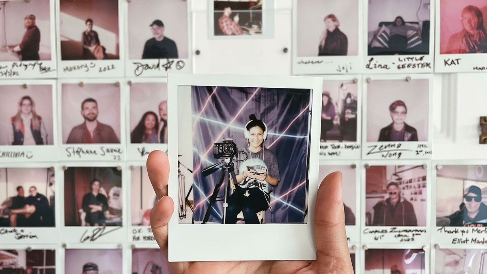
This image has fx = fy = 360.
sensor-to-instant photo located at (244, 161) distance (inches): 8.4
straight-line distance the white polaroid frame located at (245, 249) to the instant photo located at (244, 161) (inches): 2.0
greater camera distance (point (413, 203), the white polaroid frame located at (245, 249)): point (413, 203)
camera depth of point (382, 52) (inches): 11.5
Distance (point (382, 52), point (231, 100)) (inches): 5.9
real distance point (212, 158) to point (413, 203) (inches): 7.3
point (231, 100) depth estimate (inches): 8.4
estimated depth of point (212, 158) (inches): 8.4
